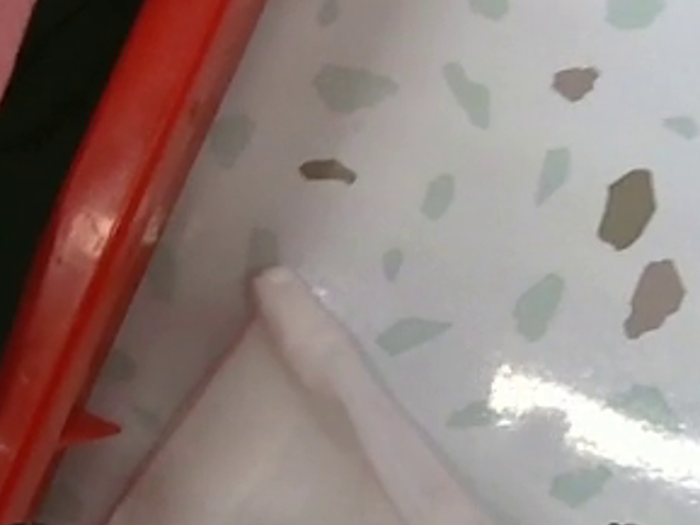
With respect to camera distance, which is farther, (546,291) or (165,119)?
(546,291)

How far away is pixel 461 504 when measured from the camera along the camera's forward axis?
230mm

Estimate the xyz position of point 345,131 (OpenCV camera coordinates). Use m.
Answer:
(-0.001, -0.032, 0.245)

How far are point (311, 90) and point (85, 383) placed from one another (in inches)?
3.64

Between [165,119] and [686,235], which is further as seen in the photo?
[686,235]

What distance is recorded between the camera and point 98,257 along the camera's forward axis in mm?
167

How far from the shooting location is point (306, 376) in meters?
0.24

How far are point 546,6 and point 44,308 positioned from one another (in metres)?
0.15

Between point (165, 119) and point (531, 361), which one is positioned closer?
point (165, 119)

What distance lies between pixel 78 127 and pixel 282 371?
91 mm

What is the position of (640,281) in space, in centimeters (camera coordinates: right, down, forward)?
(7.2, 0.5, 23.3)

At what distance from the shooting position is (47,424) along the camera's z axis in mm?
166

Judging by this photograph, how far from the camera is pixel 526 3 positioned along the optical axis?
0.804 ft

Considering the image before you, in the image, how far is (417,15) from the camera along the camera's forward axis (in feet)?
0.81

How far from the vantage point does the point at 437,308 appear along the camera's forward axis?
0.24 meters

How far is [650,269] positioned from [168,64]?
12.8 cm

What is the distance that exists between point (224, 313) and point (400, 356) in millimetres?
46

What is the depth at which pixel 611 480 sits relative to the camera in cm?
22.7

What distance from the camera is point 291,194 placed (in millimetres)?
244

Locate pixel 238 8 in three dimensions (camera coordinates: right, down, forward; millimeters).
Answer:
(-20, -45, 180)

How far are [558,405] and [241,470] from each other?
8.1 cm
